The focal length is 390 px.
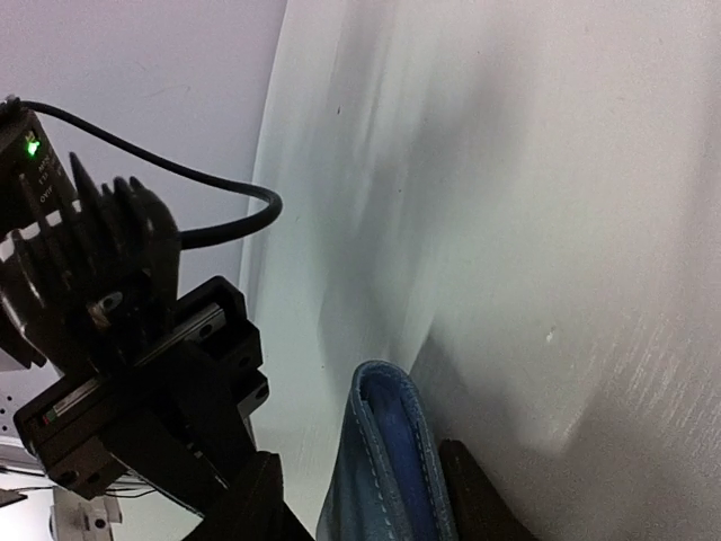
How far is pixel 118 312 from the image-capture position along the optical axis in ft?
0.245

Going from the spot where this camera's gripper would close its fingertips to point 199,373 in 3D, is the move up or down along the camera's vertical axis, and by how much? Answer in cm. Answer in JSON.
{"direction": "up", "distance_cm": 1.9}

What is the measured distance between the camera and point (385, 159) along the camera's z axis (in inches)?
5.78

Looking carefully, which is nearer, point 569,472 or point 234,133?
point 569,472

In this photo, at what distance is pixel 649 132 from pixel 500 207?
4.1 centimetres

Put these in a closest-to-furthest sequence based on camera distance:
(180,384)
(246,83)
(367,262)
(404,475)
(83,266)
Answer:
(83,266) < (404,475) < (180,384) < (367,262) < (246,83)

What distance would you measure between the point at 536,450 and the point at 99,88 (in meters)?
0.602

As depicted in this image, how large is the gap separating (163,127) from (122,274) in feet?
1.652

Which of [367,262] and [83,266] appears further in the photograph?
[367,262]

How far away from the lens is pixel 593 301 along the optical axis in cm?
6.2

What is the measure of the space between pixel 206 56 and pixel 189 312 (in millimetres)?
472

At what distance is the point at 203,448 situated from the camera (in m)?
0.106

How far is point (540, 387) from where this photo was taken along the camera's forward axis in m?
0.072

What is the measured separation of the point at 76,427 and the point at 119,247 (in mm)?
78

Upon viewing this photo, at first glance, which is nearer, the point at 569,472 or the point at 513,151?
the point at 569,472

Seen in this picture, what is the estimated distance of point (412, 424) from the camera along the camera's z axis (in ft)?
0.305

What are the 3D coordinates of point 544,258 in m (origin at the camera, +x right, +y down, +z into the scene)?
(0.040, -0.003, 0.075)

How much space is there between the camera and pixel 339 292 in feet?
0.599

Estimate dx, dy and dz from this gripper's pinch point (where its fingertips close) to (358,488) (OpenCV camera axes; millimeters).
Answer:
(2, 5, -2)

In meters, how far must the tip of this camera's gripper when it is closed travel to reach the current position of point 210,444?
0.045

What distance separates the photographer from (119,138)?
45.3 cm

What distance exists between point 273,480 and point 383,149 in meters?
0.123

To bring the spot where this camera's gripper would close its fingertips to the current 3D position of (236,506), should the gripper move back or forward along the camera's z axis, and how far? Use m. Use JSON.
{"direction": "back", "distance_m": 0.029}

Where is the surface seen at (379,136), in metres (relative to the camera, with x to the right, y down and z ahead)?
(0.011, -0.056, 0.154)

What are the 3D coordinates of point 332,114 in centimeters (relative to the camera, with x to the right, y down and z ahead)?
(-1.1, -9.1, 21.2)

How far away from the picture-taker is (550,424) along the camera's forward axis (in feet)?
0.224

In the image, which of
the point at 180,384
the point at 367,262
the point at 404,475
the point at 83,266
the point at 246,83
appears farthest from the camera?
the point at 246,83
